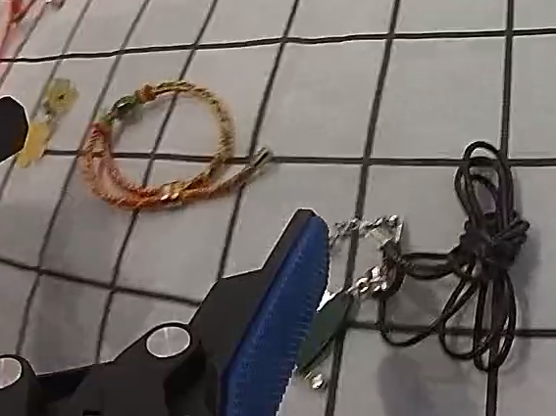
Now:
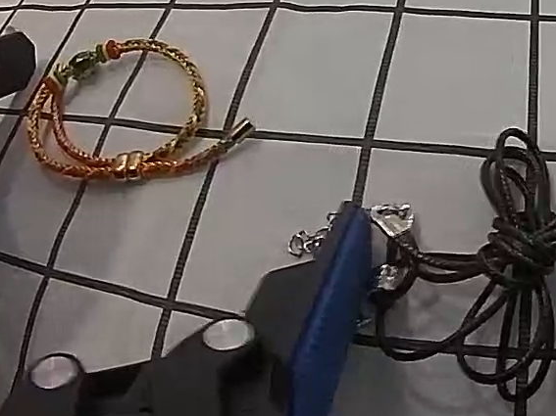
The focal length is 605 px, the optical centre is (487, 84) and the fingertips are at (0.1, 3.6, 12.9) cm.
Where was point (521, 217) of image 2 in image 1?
[489, 218]
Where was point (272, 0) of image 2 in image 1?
[281, 35]
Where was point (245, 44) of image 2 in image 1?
[261, 79]
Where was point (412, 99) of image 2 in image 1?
[404, 119]
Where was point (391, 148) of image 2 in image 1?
[387, 164]
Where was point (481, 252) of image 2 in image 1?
[452, 252]
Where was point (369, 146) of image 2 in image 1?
[367, 164]
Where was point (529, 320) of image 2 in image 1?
[498, 306]
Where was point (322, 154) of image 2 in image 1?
[330, 173]
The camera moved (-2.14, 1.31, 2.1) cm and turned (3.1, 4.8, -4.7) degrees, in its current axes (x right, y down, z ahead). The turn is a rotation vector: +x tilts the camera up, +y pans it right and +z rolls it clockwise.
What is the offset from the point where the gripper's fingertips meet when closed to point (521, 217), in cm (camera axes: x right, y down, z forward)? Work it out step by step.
Match in image 1: (489, 218)
Lens distortion: small
Without the rotation = (489, 218) rotated by (-3.1, -4.8, 4.7) degrees = (425, 251)
Disparity in x = 425 - 521 = -96 px
Pixels from centre = 425 - 487 = -62 px
Depth = (focal length × move right - pixels from centre × move ahead) / disparity = (605 × (-2.14) - (-62) × 2.1) / (-96) = (-1294.7 - (-130.2)) / (-96) = -1164.5 / (-96) = 12.1 cm
Right of the camera = (x - centre x) × depth / focal length = (521 - 487) × 12.1 / 605 = 0.7 cm
Down from the camera = (y - centre y) × depth / focal length = (217 - 84) × 12.1 / 605 = 2.7 cm
Offset = (right, down, depth) - fingertips = (0.7, 2.7, 12.1) - (0.1, 3.6, 12.9) = (0.6, -0.9, -0.8) cm
Between the fingers? maybe
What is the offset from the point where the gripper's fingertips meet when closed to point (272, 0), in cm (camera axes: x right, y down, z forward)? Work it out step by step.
Match in image 1: (281, 35)
Lens distortion: large, but it has little effect on this depth
Without the rotation = (281, 35) rotated by (-3.1, -4.8, 4.7) degrees = (227, 47)
Disparity in y = 47 - 0 = 47 px
Pixels from centre = 47 - 84 = -37 px
Depth = (focal length × move down - pixels from centre × move ahead) / disparity = (605 × 1.31 - (-37) × 2.1) / 47 = (792.55 - (-77.7)) / 47 = 870.25 / 47 = 18.5 cm
Right of the camera ≈ -7.0 cm
Down from the camera ≈ -2.7 cm
Offset = (right, down, depth) - fingertips = (-7.0, -2.7, 18.5) - (0.1, 3.6, 12.9) = (-7.1, -6.3, 5.6) cm
Between the fingers? no
